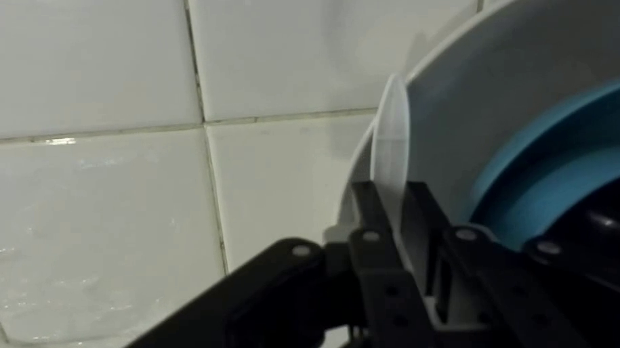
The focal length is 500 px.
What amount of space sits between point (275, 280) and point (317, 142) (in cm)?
11.2

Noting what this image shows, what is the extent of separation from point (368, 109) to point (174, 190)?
92 mm

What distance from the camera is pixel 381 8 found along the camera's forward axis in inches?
7.43

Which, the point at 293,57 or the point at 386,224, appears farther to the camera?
the point at 293,57

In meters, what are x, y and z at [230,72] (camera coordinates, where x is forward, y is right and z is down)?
(0.194, -0.032, -0.040)

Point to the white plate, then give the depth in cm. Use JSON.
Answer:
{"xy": [576, 9], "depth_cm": 17.8}

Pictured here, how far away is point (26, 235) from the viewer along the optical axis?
0.221 metres

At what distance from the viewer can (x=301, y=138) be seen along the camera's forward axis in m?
0.213

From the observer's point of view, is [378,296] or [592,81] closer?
[378,296]

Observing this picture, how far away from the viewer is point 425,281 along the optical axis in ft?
0.465

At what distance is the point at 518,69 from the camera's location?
195 mm

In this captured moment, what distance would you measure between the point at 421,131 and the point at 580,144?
59 millimetres

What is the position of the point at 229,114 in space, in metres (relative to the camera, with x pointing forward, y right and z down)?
(0.204, -0.033, -0.025)

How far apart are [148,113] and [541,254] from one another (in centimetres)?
15.1

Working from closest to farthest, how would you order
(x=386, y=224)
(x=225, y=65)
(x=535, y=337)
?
(x=535, y=337) → (x=386, y=224) → (x=225, y=65)

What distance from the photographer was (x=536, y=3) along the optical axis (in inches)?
6.59

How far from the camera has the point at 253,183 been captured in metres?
0.221

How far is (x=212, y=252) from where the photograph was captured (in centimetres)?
23.8
